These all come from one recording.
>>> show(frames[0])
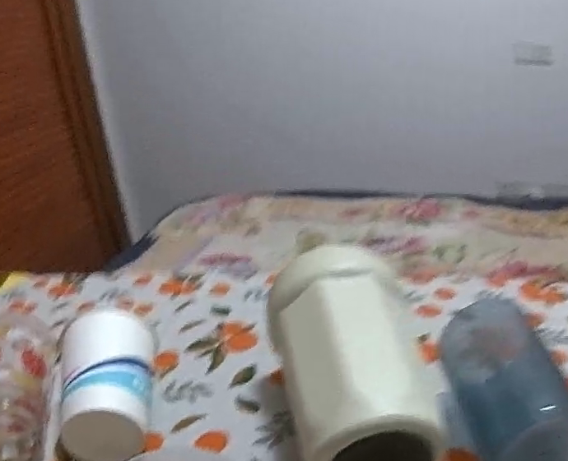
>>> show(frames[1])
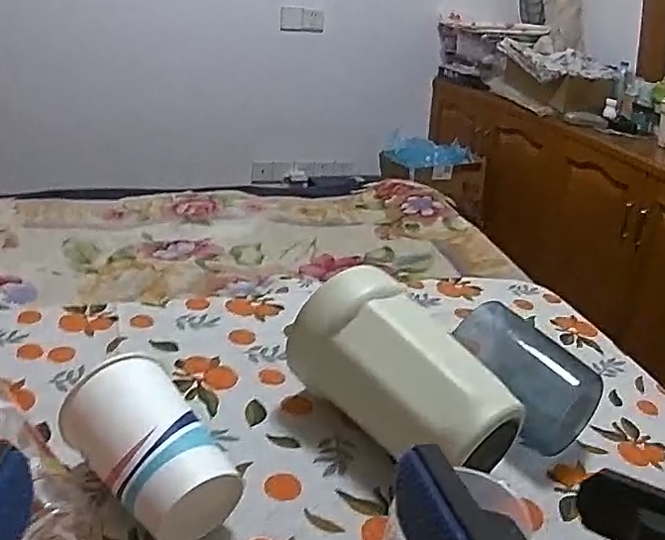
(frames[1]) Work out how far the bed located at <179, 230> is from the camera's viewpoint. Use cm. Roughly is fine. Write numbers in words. one hundred thirty-one centimetres
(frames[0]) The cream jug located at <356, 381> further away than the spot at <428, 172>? no
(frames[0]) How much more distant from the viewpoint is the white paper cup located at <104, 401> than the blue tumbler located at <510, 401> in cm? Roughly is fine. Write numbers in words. three centimetres
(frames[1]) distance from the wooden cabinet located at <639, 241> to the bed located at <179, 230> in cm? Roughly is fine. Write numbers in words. one hundred twenty-two centimetres
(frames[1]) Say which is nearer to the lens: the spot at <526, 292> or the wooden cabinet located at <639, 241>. the spot at <526, 292>
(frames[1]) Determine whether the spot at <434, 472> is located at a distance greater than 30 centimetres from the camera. no
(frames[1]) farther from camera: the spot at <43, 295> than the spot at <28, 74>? no
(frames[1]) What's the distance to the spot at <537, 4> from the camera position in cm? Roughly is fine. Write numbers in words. two hundred thirty-two centimetres
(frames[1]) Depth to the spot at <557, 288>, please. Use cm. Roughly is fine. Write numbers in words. one hundred eighty-six centimetres
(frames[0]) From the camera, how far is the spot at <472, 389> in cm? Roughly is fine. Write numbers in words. twenty-five centimetres
